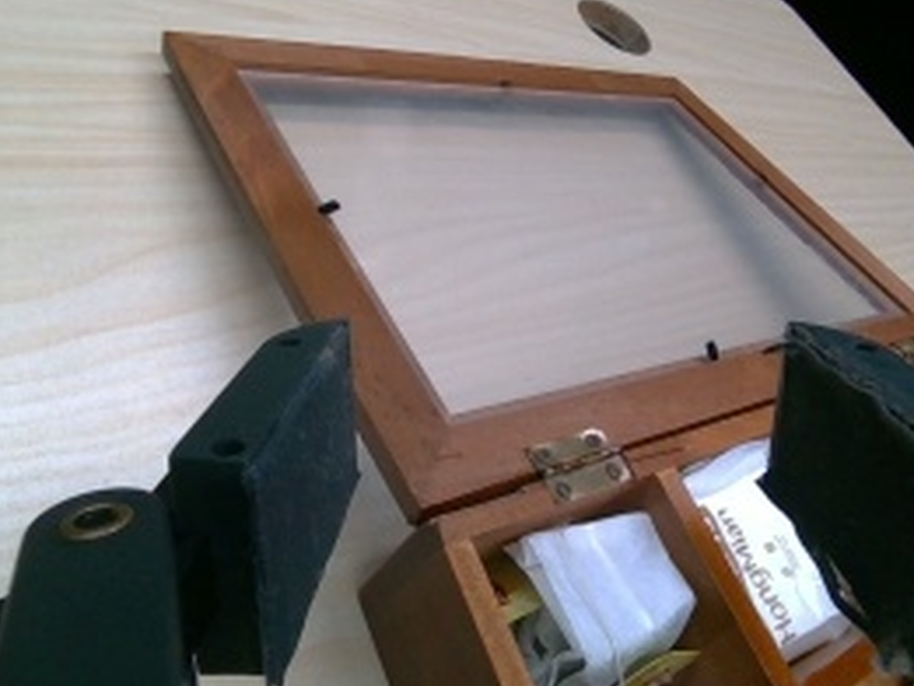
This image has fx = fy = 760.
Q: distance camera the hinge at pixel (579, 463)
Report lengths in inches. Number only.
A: 7.1
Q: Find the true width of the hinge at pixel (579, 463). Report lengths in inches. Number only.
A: 0.5
